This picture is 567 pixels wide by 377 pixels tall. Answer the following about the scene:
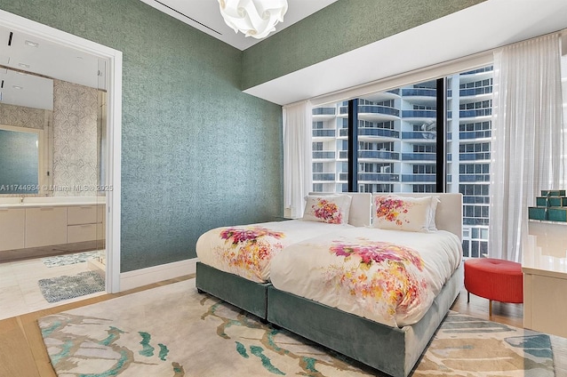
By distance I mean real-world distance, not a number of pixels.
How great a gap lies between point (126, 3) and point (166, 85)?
0.88 m

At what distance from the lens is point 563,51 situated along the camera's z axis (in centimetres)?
256

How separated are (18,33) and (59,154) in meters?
2.44

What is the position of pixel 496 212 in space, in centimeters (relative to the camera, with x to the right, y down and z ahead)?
(221, 24, 289)

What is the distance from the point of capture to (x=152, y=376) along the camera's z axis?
1.58 m

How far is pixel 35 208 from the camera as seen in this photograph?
4137 mm

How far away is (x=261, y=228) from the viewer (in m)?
2.71

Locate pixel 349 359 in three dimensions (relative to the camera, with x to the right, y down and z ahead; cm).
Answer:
(42, 108, 175)

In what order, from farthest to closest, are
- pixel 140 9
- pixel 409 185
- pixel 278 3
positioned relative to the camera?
pixel 409 185 > pixel 140 9 > pixel 278 3

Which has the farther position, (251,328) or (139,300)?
(139,300)

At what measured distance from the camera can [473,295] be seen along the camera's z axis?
9.27 feet

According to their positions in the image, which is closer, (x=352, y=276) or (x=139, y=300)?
(x=352, y=276)

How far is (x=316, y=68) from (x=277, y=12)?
1.46 metres

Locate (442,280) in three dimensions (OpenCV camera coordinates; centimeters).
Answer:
(112, 65, 196)

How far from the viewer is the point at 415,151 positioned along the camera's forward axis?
3822mm

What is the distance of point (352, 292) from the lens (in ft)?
5.39

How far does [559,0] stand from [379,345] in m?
2.98

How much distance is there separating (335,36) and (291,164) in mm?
2160

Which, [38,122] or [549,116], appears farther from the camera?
[38,122]

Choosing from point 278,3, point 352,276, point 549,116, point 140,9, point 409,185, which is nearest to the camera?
point 352,276

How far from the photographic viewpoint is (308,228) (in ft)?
9.97

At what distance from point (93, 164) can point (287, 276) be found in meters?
3.69

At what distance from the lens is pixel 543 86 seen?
8.69ft
